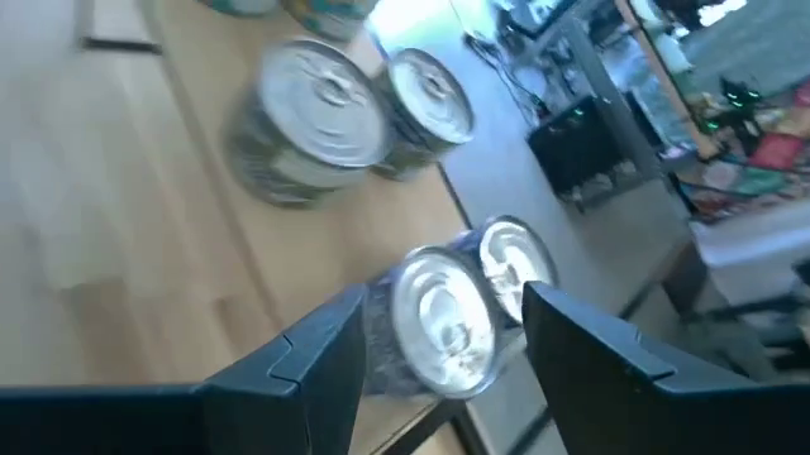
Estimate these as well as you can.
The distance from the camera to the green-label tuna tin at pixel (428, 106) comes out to 299 mm.
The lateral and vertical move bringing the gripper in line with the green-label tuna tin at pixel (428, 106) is 1 mm left and 34 mm up.
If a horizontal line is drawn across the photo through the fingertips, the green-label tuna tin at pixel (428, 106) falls above it.
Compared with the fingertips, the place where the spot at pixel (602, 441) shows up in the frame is lower.
